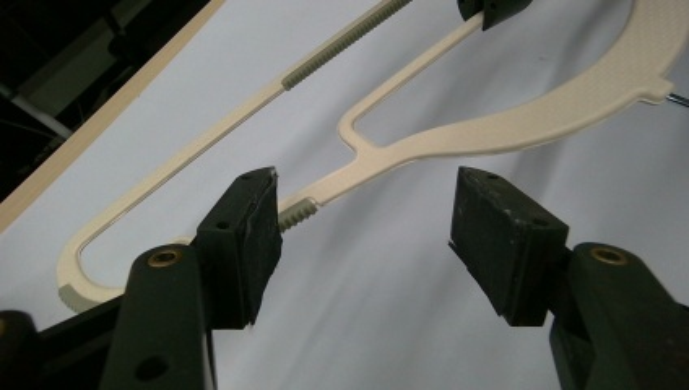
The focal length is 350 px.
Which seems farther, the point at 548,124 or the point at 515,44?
the point at 515,44

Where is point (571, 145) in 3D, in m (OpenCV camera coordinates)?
(0.126, -0.028, 0.194)

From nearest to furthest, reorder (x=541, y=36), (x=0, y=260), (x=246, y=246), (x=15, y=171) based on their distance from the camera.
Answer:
(x=246, y=246)
(x=541, y=36)
(x=0, y=260)
(x=15, y=171)

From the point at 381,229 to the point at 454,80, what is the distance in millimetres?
123

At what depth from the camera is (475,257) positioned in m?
0.096

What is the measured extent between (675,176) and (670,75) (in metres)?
0.068

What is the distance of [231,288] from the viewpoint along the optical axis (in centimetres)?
7.8

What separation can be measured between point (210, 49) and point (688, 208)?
416 millimetres

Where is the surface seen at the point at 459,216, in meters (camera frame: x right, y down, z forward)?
(0.034, 0.006, 0.105)

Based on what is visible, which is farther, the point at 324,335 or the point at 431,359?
the point at 324,335

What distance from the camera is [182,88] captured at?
14.27 inches

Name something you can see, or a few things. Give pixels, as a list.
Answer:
- hanger (455, 132)

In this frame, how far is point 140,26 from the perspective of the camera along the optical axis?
3.460ft

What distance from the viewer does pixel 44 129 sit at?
137.9cm

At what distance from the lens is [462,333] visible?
0.535ft

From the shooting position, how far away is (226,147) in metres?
0.290

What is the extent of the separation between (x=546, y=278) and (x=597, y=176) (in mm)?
137

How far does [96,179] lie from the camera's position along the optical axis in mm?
327
